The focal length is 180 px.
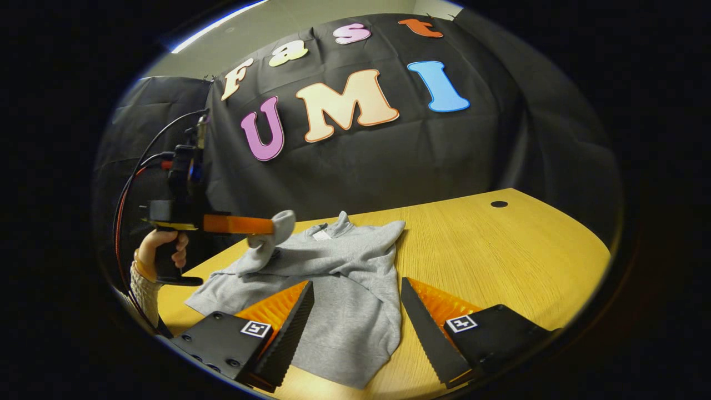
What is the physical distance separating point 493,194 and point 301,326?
2.268ft

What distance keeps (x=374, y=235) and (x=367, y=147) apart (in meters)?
0.373

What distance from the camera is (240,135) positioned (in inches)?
28.65

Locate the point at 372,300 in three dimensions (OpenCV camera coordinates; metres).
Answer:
(0.023, 0.153, 0.217)

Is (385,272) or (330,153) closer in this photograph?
(385,272)

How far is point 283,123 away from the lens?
2.160 ft

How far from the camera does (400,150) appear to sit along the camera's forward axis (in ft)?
1.947

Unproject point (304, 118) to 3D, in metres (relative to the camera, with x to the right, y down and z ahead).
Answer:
(-0.213, -0.404, 0.631)

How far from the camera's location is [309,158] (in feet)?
2.230

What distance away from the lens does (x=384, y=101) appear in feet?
1.796

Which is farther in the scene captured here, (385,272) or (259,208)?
(259,208)

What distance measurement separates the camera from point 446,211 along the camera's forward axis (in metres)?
0.480

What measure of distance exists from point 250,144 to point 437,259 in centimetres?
92.5

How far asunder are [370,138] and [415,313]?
2.025 feet

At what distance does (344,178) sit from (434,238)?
1.412 feet

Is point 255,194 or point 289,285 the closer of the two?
point 289,285

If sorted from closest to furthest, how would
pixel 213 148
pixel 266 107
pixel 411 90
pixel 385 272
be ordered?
pixel 385 272 < pixel 411 90 < pixel 266 107 < pixel 213 148

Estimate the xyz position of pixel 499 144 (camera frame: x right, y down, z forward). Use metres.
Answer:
(0.570, -0.275, 0.498)

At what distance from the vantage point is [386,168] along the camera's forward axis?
0.624 metres

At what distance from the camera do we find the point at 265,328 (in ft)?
0.206

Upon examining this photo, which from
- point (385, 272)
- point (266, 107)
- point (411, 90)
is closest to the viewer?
point (385, 272)

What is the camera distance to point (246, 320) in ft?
0.213

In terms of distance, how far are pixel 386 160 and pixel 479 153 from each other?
37.0 centimetres
